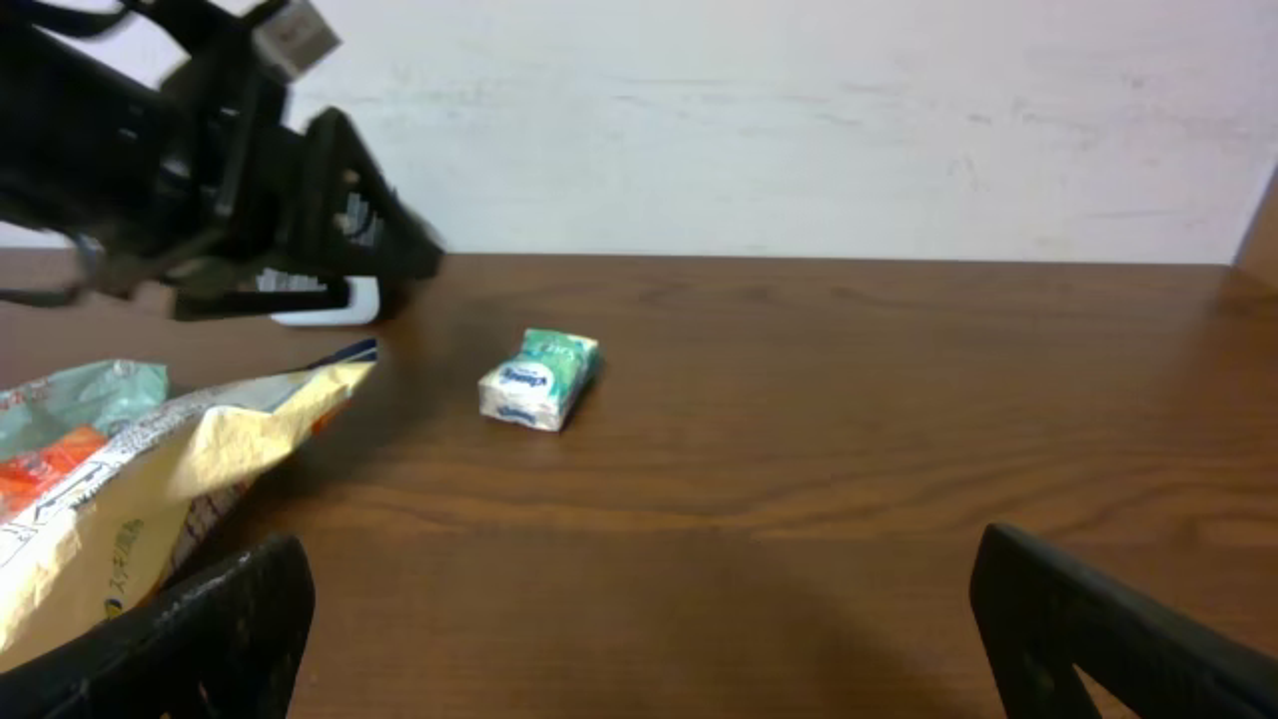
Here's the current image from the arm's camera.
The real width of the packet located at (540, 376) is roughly 5.2 centimetres.
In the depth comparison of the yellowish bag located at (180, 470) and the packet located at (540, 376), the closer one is the yellowish bag.
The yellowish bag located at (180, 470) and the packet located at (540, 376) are 17.4 centimetres apart.
